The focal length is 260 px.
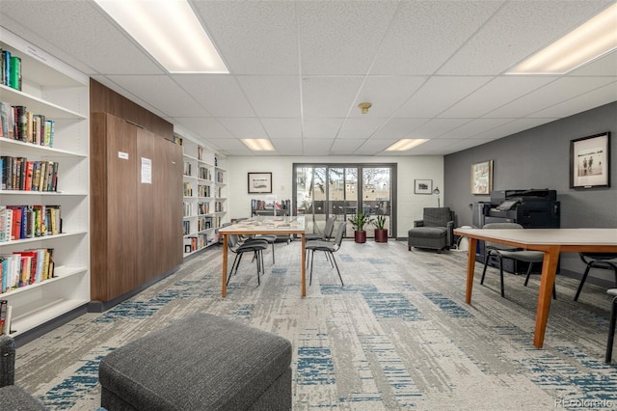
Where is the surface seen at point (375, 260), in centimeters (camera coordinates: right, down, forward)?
(130, 106, 512)

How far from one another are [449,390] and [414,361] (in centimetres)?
31

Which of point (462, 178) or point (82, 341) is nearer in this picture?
point (82, 341)

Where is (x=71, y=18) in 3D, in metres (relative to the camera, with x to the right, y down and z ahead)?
(-1.71, -1.35, 1.90)

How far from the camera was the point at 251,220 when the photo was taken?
464 centimetres

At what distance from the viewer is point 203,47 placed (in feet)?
7.64

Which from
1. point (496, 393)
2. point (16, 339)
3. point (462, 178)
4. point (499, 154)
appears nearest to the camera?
point (496, 393)

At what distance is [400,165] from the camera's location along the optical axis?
7.73m

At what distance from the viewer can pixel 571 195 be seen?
408 cm

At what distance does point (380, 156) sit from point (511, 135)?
3115 mm

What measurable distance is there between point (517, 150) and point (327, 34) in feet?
16.4

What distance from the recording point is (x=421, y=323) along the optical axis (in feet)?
8.08

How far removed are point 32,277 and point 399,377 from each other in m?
3.07

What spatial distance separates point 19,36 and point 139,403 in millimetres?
2909

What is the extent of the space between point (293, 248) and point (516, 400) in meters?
5.07

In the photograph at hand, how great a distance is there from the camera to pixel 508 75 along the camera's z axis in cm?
276

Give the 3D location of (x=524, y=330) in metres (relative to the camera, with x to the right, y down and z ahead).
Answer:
(1.92, 1.11, 2.33)

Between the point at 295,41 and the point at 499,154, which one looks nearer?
the point at 295,41

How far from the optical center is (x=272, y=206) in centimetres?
757

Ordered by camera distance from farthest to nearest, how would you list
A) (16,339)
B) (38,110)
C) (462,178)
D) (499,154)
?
(462,178) > (499,154) > (38,110) > (16,339)

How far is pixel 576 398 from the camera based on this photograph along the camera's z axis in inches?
60.1

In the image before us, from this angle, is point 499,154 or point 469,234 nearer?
point 469,234

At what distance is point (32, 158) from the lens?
259 centimetres
